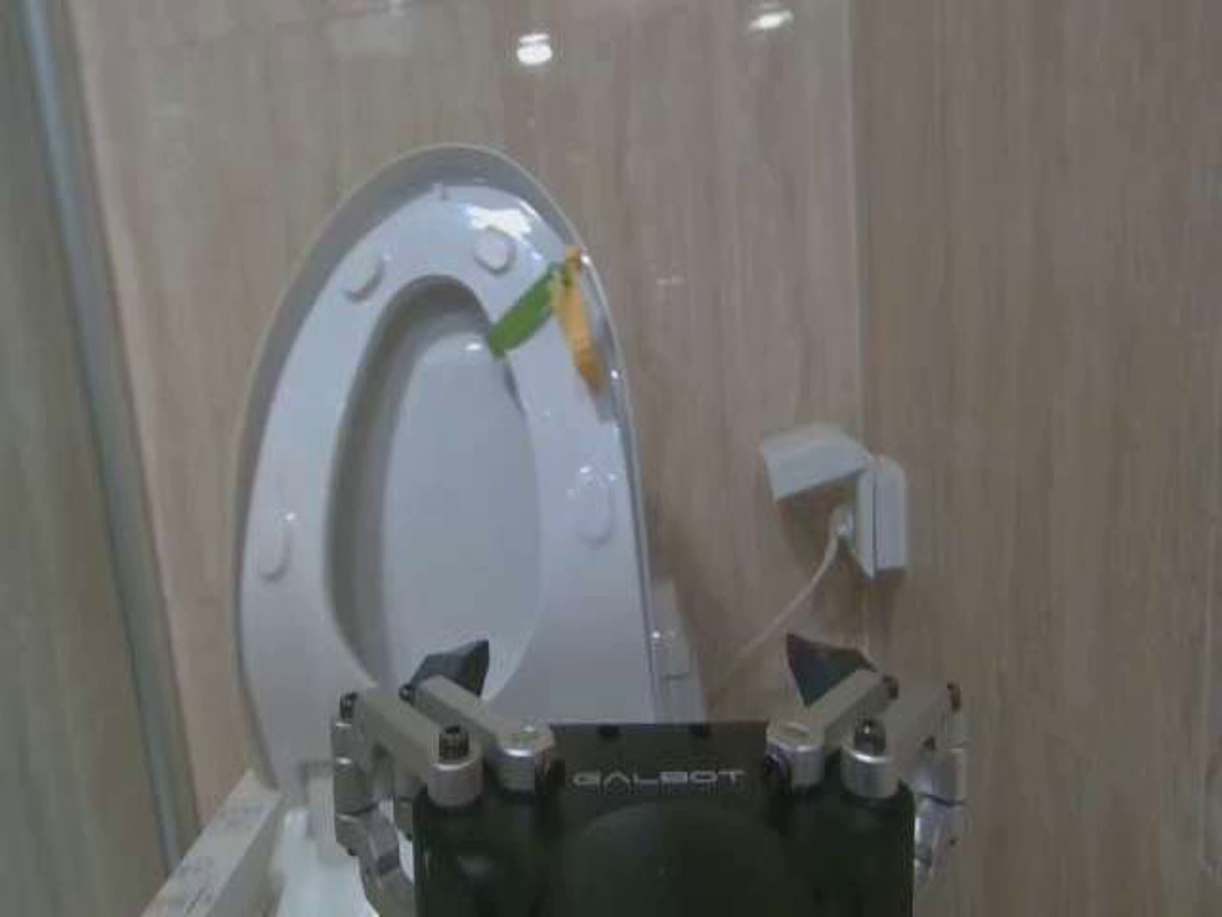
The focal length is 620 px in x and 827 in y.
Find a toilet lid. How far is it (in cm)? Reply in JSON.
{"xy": [440, 495], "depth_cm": 61.6}
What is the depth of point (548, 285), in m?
0.56
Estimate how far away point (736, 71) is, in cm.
82.6
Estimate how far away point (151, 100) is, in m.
0.87
